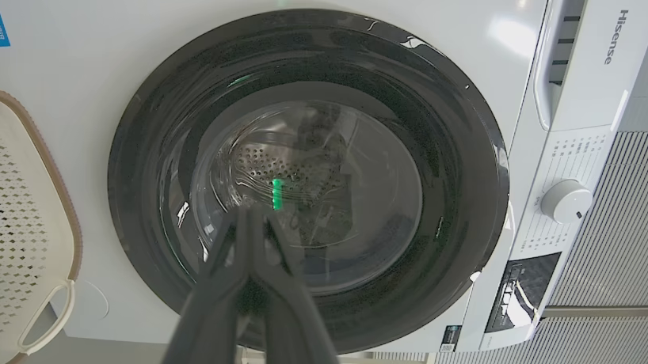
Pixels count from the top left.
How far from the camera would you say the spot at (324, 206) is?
approx. 54.4 centimetres
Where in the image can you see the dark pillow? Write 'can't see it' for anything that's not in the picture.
can't see it
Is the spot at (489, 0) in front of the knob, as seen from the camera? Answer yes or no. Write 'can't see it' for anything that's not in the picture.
yes
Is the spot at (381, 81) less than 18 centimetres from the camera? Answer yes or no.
no
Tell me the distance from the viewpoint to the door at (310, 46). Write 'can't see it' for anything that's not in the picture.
approx. 36.5 centimetres
